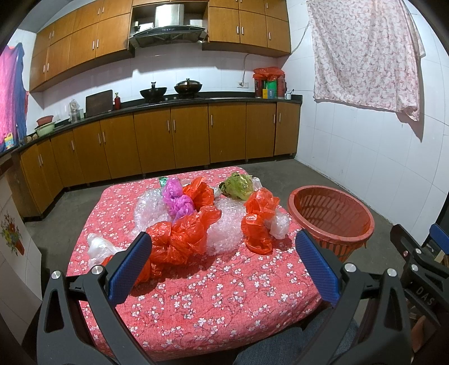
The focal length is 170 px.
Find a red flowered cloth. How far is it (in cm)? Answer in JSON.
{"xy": [213, 303], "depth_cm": 21.5}
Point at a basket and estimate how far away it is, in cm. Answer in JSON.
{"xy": [331, 213], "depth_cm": 52.7}
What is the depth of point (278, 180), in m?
1.648
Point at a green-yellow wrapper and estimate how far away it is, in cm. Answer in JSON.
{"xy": [237, 185], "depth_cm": 42.9}
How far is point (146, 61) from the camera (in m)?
1.592
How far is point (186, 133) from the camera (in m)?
1.659
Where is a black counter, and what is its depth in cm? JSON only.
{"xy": [168, 103], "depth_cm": 146.6}
